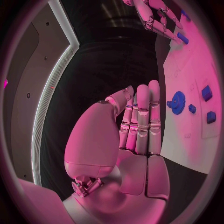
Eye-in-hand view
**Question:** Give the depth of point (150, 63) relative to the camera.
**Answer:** 63.1 centimeters or so.

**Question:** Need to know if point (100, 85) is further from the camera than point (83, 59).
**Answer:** no

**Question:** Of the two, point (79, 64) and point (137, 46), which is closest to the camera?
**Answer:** That would be point (137, 46).

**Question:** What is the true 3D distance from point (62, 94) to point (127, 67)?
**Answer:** roughly 99.4 centimeters

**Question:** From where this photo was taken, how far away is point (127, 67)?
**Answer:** Close to 67.7 centimeters.

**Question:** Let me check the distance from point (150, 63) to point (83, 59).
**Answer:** My estimate is 99.7 centimeters.

